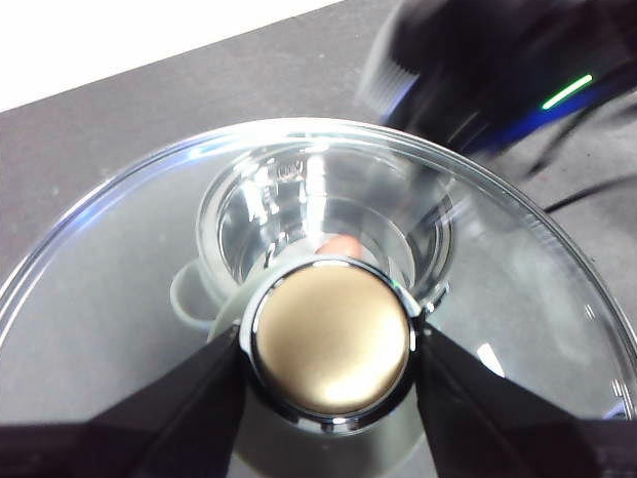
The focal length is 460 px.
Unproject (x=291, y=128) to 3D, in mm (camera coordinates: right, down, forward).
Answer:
(-11, -47, 200)

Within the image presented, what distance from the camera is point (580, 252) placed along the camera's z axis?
18.7cm

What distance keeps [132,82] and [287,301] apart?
764 millimetres

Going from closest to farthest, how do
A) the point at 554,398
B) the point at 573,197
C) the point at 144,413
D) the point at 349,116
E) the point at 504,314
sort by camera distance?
1. the point at 144,413
2. the point at 554,398
3. the point at 504,314
4. the point at 573,197
5. the point at 349,116

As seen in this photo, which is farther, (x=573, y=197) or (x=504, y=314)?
(x=573, y=197)

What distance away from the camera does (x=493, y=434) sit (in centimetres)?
7.7

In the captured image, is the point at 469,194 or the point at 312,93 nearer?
the point at 469,194

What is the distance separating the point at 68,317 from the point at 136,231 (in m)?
0.12

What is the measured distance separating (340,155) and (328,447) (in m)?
0.13

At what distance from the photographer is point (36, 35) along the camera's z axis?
0.65m

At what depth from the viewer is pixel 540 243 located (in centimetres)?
19.7

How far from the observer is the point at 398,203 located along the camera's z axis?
21.8cm

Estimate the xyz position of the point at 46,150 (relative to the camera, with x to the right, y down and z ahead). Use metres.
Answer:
(-0.384, -0.126, 0.671)

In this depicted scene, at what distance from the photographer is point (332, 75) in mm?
771

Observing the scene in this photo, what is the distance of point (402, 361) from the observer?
104 millimetres

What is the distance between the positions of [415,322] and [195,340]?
409 millimetres

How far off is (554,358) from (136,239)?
48.3 centimetres

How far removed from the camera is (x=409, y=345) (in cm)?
11.2

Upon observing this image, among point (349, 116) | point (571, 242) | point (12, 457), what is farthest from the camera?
point (349, 116)

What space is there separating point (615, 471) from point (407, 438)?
0.07 meters

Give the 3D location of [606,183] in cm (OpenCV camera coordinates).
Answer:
(41.1, -8.0, 65.8)

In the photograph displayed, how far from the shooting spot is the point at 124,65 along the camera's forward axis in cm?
76.2

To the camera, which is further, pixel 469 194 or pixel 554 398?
pixel 554 398
